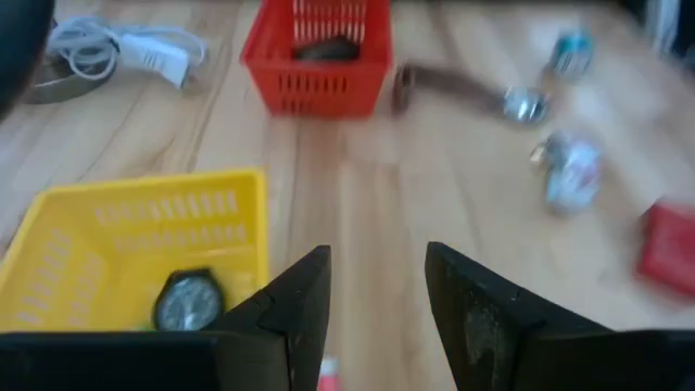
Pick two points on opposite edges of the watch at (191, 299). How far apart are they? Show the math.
True size ≈ 3.2 cm
Endpoints: (157, 304), (222, 296)
Size in the image = √((222 − 157)² + (304 − 296)²) = 65 px
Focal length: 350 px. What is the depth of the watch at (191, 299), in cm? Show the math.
Distance = focal length × true size / size in the image = 350 × 3.2 / 65 = 17.2 cm
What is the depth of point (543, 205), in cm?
25.4
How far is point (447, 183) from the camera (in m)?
0.26
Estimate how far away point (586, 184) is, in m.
0.23
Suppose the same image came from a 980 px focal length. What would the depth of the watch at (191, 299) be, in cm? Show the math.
Distance = focal length × true size / size in the image = 980 × 3.2 / 65 = 48.2 cm
